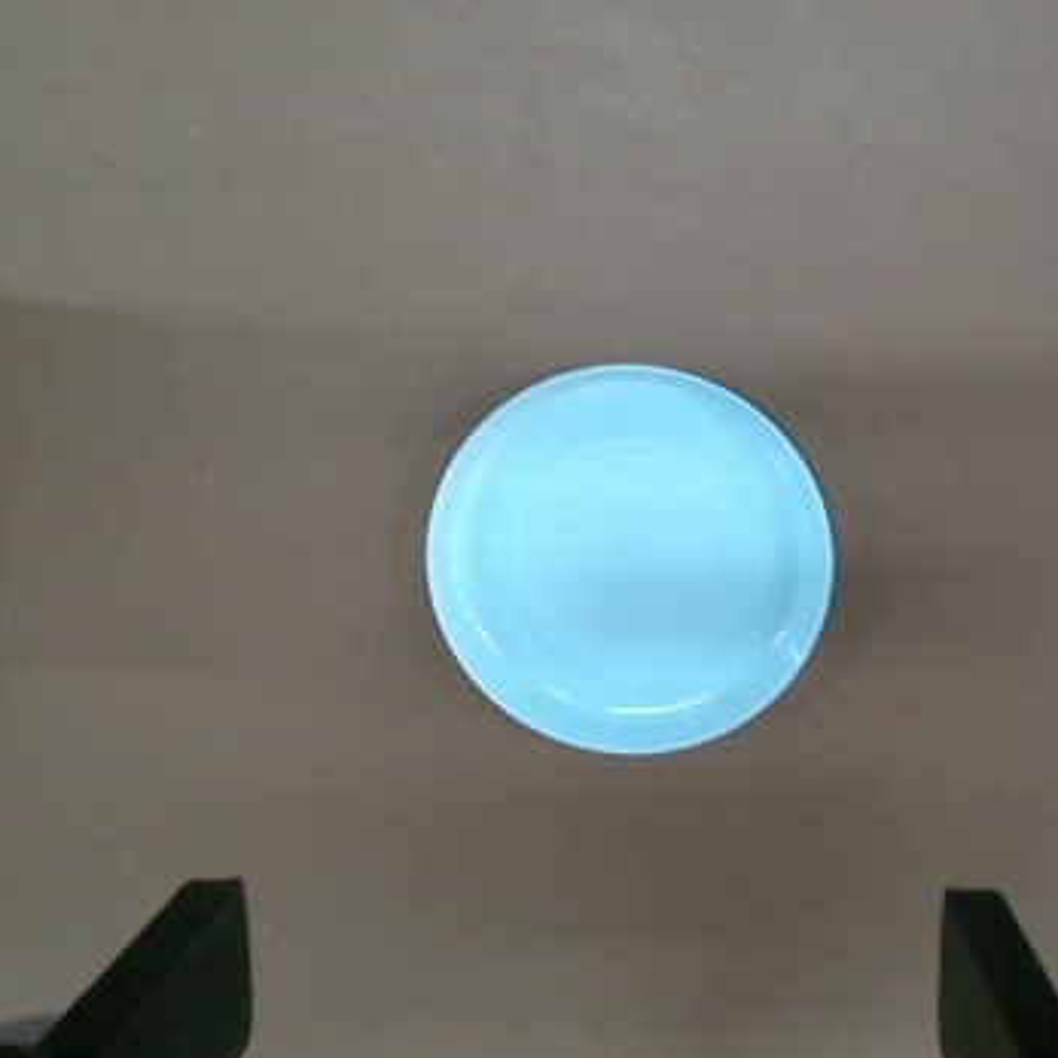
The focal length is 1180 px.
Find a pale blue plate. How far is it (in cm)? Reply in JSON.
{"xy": [626, 538], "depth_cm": 55.1}
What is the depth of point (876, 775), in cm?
57.6
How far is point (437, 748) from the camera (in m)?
0.581
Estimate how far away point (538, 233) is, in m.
0.523
